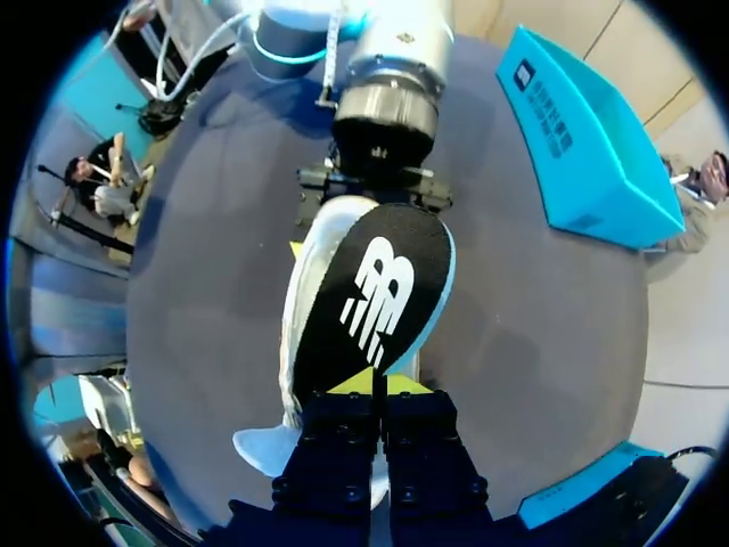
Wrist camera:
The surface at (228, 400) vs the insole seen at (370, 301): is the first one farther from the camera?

Yes.

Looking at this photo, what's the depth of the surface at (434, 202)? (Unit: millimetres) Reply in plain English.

In camera coordinates, the surface at (434, 202) has a depth of 187 mm.

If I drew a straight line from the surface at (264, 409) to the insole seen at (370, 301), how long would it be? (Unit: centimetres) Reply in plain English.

The real-world distance between the surface at (264, 409) and the insole seen at (370, 301) is approximately 21.1 cm.

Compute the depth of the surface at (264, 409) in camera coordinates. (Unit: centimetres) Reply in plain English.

The surface at (264, 409) appears at a camera distance of 21.5 cm.

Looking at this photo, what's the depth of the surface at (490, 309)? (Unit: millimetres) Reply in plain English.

The surface at (490, 309) lies at roughly 242 mm from the camera.

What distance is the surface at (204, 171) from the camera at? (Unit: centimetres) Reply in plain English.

The surface at (204, 171) is at a depth of 25.8 cm.

